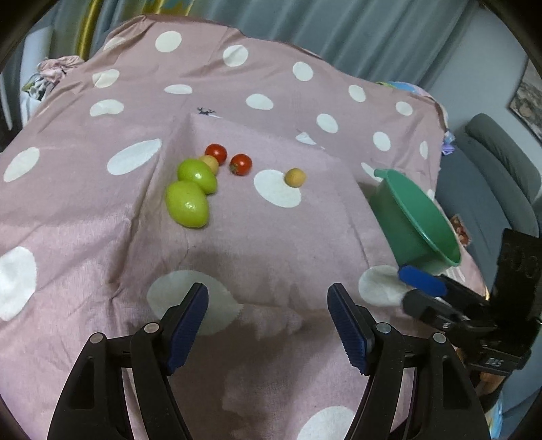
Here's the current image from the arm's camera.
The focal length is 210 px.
Need the closer of the yellow-green fruit near (187, 203) and the dark red tomato near (241, 164) to the camera. Answer in JSON.
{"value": "yellow-green fruit"}
Give me the width of the dark red tomato near (241, 164), please. [centimetres] Roughly is fine. Answer in JSON.
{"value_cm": 3}
Report the depth value at the green bowl. [centimetres] Roughly is fine. Answer in JSON.
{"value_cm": 21}
